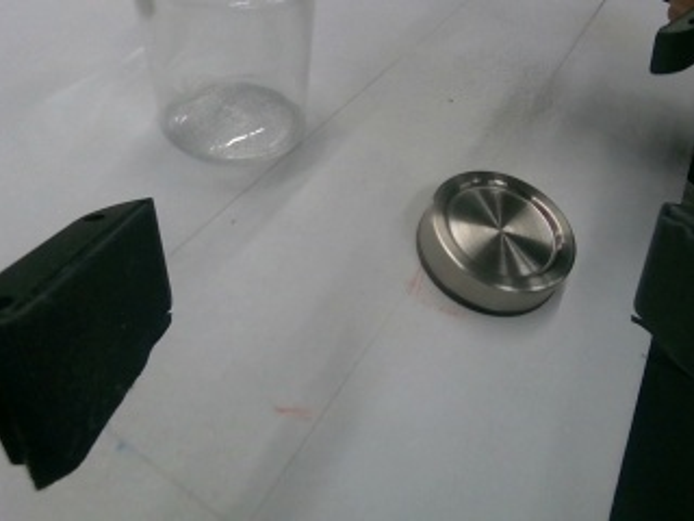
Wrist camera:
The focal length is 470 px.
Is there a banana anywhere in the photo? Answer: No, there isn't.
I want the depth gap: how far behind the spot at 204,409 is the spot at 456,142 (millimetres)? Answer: 105 millimetres.
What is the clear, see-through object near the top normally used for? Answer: It is normally used to hold things, such as liquids or dry food.
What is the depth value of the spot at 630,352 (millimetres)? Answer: 209 millimetres.
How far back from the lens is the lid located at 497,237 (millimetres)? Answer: 213 millimetres.
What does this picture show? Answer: A clear container and a round silver metal object sit on a white surface with faint lines and red marks, with black gripper parts at the left and right edges.
